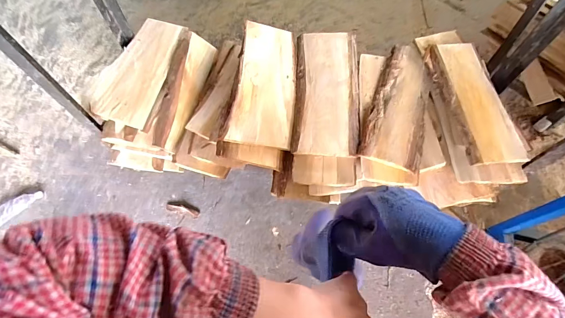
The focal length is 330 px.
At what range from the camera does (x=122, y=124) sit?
1163mm

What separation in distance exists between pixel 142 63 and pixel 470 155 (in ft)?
3.96

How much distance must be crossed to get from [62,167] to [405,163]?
1549 millimetres

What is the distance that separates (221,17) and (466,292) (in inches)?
82.15

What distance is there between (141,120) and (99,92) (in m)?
0.19

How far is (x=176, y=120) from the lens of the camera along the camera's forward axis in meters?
1.22

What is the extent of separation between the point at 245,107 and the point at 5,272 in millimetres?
970

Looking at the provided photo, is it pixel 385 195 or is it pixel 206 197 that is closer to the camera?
pixel 385 195

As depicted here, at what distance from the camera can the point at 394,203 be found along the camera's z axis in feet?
1.02

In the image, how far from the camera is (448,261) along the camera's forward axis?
10.50 inches

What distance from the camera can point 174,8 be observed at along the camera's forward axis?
2072 mm

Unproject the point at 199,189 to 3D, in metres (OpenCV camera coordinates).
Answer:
(-0.389, 0.141, 1.524)

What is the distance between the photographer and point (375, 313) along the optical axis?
51.23 inches

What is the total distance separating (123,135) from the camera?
1.16 meters

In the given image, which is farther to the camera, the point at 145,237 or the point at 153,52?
the point at 153,52

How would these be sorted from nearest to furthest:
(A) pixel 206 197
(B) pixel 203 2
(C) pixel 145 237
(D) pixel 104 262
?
(D) pixel 104 262, (C) pixel 145 237, (A) pixel 206 197, (B) pixel 203 2

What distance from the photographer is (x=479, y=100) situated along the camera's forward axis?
110.2cm

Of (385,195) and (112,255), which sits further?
(385,195)

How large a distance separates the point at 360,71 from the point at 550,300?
1.05m

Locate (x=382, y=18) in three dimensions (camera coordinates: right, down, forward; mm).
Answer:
(624, -877, 2041)

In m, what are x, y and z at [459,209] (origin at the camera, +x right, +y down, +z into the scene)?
(0.793, 0.227, 1.464)

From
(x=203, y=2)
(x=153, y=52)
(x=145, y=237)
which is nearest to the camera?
(x=145, y=237)

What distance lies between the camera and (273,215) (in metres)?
1.42
